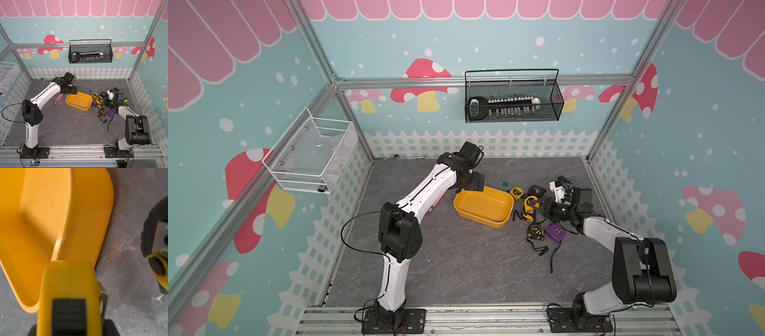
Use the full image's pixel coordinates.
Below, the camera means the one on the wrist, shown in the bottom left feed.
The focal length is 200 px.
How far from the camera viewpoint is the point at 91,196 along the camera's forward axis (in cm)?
16.5

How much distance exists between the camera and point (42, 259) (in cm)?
30.1

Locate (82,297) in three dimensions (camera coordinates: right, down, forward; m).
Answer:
(-0.001, 0.015, 0.074)

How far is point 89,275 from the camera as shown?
7.8 cm

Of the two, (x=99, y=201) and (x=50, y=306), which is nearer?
(x=50, y=306)

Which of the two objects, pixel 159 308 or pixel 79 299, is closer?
pixel 79 299

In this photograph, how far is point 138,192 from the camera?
0.574 feet

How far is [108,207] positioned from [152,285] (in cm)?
7.4

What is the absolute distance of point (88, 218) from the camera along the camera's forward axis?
0.171 meters

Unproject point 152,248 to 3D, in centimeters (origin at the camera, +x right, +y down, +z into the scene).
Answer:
(4.3, -0.3, 12.9)

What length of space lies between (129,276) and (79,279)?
0.119 meters

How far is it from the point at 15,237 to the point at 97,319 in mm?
300

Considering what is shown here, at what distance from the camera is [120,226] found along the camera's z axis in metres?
0.193

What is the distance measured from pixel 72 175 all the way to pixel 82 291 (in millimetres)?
99

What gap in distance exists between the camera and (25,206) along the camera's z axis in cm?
36.0

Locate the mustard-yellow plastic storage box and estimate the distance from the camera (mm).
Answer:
[36, 201], 329 mm

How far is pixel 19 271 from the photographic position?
10.38 inches

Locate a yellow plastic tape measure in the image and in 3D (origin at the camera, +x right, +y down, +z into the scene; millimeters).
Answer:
(69, 287), at (-6, 12, 75)
